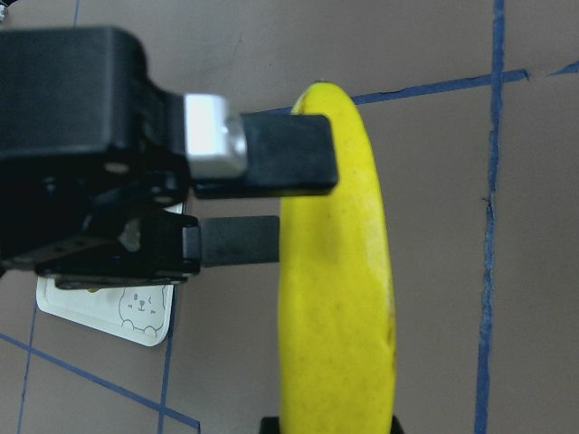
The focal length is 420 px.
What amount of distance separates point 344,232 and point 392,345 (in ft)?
0.120

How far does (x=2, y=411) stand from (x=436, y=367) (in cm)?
89.2

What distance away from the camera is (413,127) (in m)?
0.414

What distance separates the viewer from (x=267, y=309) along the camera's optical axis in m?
0.491

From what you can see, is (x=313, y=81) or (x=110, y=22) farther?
(x=110, y=22)

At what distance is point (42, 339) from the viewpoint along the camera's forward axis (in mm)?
782

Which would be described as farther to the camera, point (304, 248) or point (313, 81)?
point (313, 81)

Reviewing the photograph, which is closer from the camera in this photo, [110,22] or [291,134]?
[291,134]

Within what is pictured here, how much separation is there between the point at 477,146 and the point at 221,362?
15.05 inches

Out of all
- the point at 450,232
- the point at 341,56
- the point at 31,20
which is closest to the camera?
the point at 450,232

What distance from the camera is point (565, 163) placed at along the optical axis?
0.336m

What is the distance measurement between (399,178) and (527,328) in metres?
0.172

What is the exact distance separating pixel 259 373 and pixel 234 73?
0.389 metres

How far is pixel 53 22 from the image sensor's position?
0.927 m

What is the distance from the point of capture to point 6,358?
0.856m

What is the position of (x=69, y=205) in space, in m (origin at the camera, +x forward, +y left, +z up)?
(0.110, 0.058, 0.003)

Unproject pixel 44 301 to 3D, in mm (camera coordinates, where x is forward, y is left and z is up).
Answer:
(785, 462, -162)

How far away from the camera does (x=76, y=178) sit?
96mm

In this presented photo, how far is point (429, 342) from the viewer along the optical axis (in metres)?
0.381

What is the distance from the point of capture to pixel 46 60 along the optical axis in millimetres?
86

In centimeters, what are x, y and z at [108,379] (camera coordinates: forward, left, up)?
(65.0, 28.4, -25.5)

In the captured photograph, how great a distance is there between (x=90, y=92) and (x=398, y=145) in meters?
0.369

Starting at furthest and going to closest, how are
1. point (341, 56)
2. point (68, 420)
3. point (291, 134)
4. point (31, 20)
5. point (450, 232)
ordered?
1. point (31, 20)
2. point (68, 420)
3. point (341, 56)
4. point (450, 232)
5. point (291, 134)
